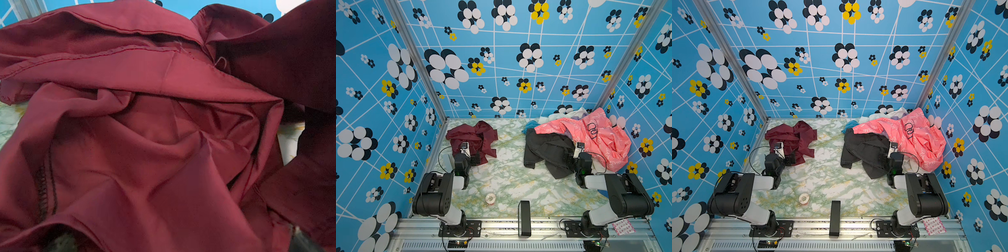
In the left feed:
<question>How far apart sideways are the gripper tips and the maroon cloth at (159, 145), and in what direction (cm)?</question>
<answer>1.0cm left</answer>
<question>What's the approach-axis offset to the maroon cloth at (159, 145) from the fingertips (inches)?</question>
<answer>roughly 2.4in</answer>
